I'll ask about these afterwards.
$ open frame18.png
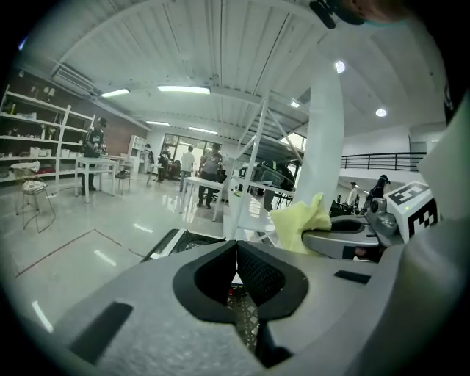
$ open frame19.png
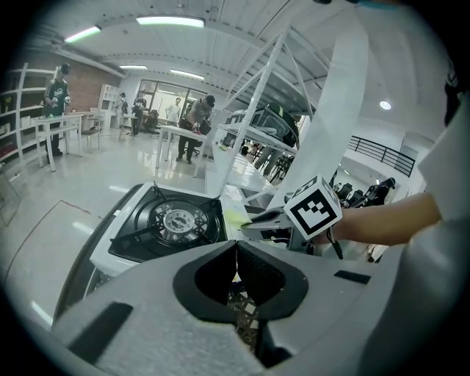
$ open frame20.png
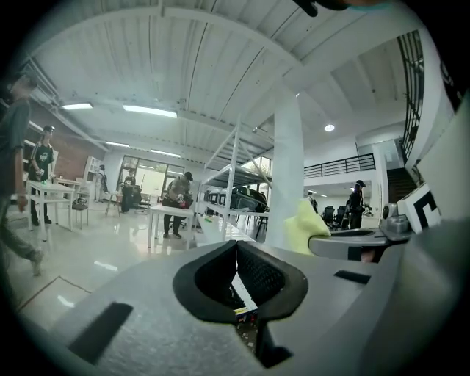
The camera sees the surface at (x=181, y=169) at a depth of 488.1 centimetres.
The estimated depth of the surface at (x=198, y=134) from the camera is 318.8 centimetres.
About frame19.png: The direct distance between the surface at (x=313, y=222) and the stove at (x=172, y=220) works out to 26.9 centimetres.
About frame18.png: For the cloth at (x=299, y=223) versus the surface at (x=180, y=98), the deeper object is the surface at (x=180, y=98).
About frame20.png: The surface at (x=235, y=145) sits 101.3 centimetres from the camera.
